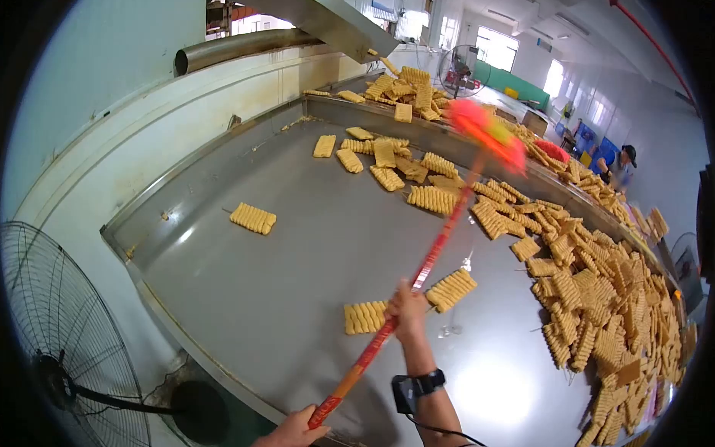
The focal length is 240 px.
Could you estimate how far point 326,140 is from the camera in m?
1.01

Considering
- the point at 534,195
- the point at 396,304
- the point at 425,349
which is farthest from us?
the point at 534,195

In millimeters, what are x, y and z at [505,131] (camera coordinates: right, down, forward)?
(528, -328, 671)

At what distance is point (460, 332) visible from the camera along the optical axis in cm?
51.0

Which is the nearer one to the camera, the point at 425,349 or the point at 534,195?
the point at 425,349

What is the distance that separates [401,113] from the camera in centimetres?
96.3

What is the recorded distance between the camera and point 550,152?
1.06 meters

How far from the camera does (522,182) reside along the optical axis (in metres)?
0.95

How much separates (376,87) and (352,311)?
108.2cm

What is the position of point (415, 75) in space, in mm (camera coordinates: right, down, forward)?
(300, -773, 1021)

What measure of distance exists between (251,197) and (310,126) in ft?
1.66

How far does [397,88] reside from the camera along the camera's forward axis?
3.425 feet

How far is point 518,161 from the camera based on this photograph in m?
0.63

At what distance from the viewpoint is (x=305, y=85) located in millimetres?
1149

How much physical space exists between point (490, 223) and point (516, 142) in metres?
0.30

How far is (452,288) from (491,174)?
726 mm

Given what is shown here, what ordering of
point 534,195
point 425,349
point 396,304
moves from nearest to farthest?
point 425,349 → point 396,304 → point 534,195

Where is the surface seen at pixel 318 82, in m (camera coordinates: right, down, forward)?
(-0.232, -0.848, 1.214)

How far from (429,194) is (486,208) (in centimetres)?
23.0

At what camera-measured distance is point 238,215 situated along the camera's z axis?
0.68 m

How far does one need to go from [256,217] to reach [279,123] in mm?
628
